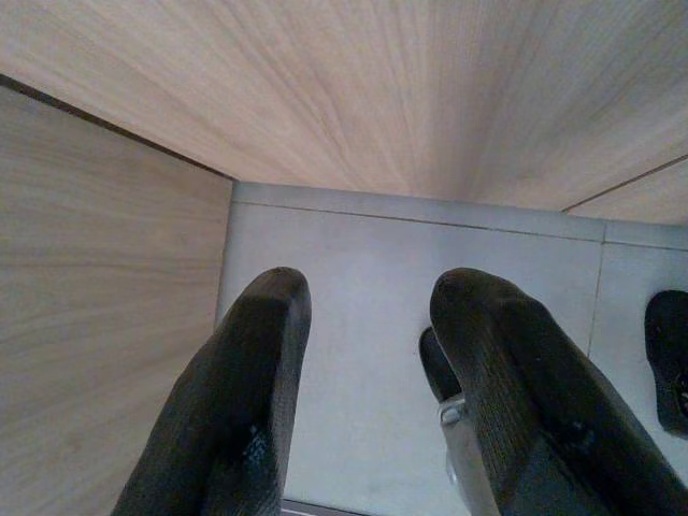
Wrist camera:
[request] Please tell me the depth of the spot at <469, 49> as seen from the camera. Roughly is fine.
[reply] 18 cm.
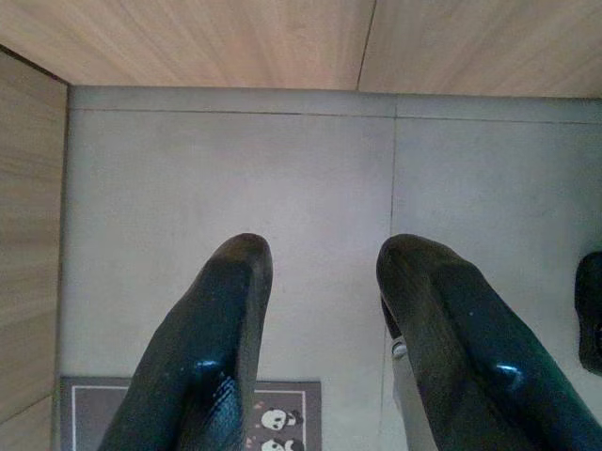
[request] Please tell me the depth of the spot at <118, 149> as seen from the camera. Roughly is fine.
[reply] 67 cm.
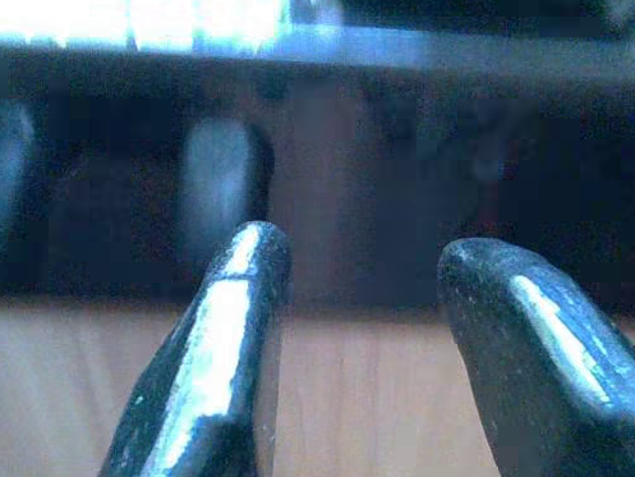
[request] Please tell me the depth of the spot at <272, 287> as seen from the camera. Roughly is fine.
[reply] 8 cm.
